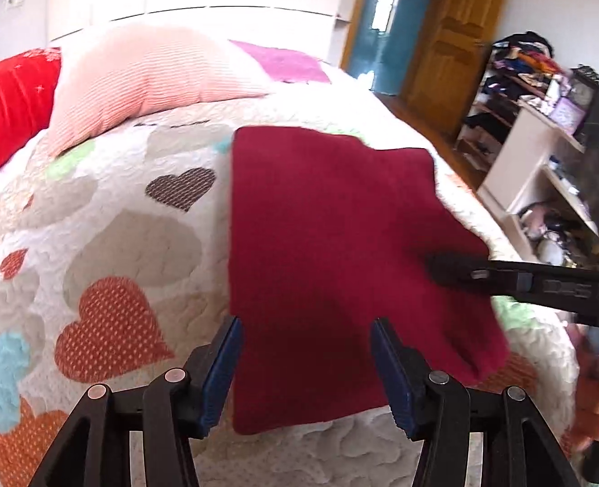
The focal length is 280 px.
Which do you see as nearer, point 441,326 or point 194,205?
point 441,326

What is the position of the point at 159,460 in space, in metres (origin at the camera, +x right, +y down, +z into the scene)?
(-0.032, 0.047, 0.042)

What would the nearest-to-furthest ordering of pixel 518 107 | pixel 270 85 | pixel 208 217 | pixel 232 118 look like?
pixel 208 217, pixel 232 118, pixel 270 85, pixel 518 107

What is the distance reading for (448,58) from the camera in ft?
6.281

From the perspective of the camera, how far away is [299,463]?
11.4 centimetres

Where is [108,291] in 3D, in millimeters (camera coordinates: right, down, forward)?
(-138, 33, 165)

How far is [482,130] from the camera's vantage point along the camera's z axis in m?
1.645

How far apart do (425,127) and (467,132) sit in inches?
19.71

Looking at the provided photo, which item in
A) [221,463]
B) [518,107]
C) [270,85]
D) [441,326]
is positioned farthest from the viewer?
[518,107]

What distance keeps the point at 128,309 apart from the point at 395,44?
336.9cm

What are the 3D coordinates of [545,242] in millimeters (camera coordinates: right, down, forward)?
(1209, -27, 978)

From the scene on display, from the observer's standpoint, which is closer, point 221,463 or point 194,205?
point 221,463

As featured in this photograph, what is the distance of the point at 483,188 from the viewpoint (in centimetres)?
142.3

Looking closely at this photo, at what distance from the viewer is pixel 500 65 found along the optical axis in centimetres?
125.1

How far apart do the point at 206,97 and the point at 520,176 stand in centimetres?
148.9

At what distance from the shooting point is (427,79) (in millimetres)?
2265

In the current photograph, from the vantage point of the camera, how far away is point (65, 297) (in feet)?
0.505

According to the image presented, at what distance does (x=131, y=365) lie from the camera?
0.134 metres

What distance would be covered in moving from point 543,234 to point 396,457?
1490 mm

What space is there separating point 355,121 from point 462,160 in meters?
1.855

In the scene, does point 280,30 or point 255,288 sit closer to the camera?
point 255,288

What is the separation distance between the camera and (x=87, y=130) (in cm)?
29.6

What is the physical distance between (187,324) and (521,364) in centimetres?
26.2
